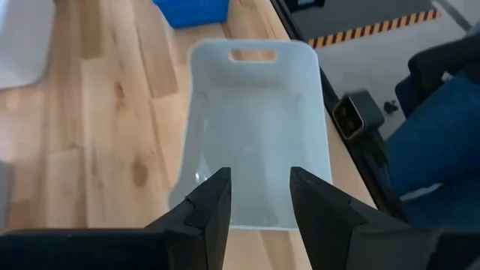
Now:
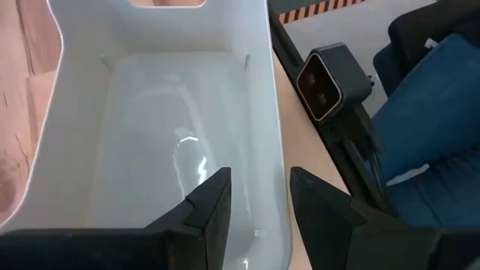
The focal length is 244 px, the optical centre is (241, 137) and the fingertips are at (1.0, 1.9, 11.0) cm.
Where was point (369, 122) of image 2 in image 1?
[382, 143]
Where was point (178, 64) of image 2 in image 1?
[250, 95]
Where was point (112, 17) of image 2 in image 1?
[216, 65]
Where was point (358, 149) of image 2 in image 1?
[374, 160]
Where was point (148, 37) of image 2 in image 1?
[233, 77]
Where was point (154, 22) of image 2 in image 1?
[240, 69]
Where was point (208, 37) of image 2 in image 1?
[273, 78]
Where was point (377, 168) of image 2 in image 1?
[387, 174]
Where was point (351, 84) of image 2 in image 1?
[370, 117]
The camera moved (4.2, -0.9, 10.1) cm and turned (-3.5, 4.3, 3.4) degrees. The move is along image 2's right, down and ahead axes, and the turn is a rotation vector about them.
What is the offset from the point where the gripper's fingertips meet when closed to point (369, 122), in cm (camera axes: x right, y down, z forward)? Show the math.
Same point in image 1: (382, 143)
Lens distortion: small, but the point shifts too little to triangulate reliably
Depth ≈ 17.3 cm
Right of the camera = (x − centre x) × depth ÷ focal length = (369 − 241) × 17.3 ÷ 244 = 9.1 cm
Down from the camera = (y − centre y) × depth ÷ focal length = (122 − 137) × 17.3 ÷ 244 = -1.1 cm
Offset = (right, down, depth) − fingertips = (9.1, -1.1, 17.3) − (1.0, 1.9, 11.0) = (8.1, -3.0, 6.3) cm
Would closing now pinch that exact spot? no
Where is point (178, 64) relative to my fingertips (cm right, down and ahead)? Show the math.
Same point in image 1: (250, 95)
Lens distortion: small
Corrected for the turn = (250, 95) rotated by (3.5, -4.3, -3.4) degrees = (229, 80)
Parallax in x = 229 − 178 = 51 px
Pixels from centre = 229 − 241 = -12 px
Depth = (focal length × move right − pixels from centre × move ahead) ÷ parallax = (244 × 4.2 − (-12) × 10.1) ÷ 51 = (1024.8 − (-121.2)) ÷ 51 = 1146 ÷ 51 = 22.5 cm
Right of the camera = (x − centre x) × depth ÷ focal length = (178 − 241) × 22.5 ÷ 244 = -5.8 cm
Down from the camera = (y − centre y) × depth ÷ focal length = (64 − 137) × 22.5 ÷ 244 = -6.7 cm
Offset = (right, down, depth) − fingertips = (-5.8, -6.7, 22.5) − (1.0, 1.9, 11.0) = (-6.8, -8.6, 11.5) cm
Would closing now pinch that exact spot? no
